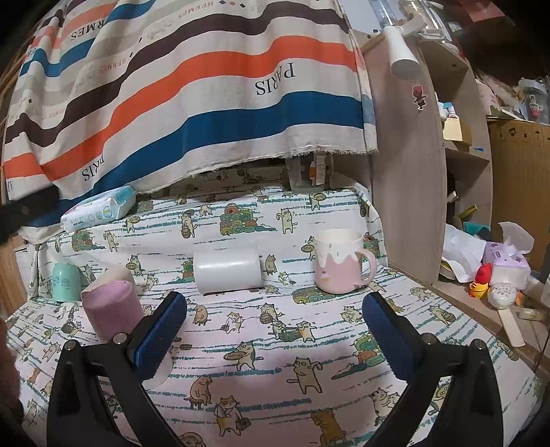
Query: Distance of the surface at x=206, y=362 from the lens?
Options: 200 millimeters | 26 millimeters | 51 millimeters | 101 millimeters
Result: 200 millimeters
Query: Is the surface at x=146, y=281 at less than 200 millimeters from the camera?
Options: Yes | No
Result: No
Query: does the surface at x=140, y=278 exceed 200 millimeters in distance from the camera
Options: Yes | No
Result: Yes
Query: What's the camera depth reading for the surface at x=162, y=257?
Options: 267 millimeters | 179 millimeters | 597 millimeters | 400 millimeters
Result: 400 millimeters
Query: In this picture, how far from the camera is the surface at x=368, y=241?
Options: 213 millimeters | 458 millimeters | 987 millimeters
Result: 458 millimeters
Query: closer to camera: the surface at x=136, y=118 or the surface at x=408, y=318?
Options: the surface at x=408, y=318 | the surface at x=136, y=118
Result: the surface at x=408, y=318
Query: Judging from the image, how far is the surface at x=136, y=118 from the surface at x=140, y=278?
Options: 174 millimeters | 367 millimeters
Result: 367 millimeters
